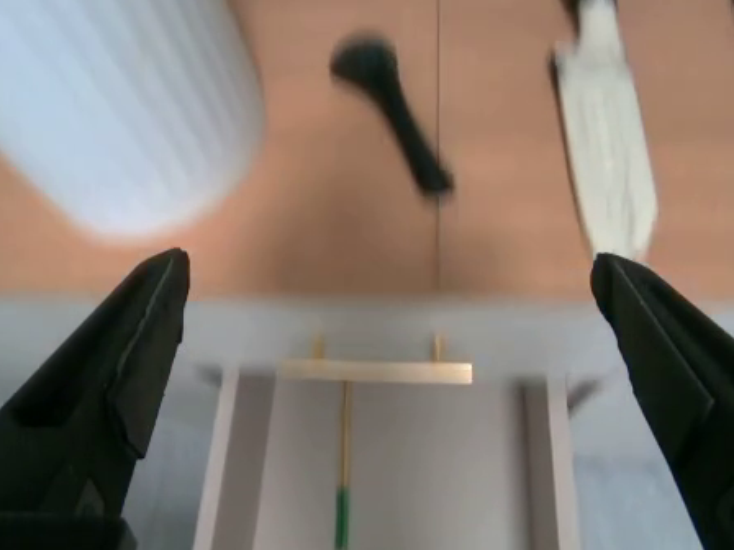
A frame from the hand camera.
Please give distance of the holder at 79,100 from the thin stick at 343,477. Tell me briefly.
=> Just about 0.530 metres.
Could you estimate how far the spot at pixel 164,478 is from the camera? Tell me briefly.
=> Depth: 1.085 metres.
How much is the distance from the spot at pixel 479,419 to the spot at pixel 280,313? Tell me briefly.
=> Roughly 0.414 metres.
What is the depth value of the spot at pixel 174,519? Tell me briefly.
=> I'd estimate 1.051 metres.
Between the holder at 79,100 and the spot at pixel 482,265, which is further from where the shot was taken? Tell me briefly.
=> The spot at pixel 482,265 is more distant.
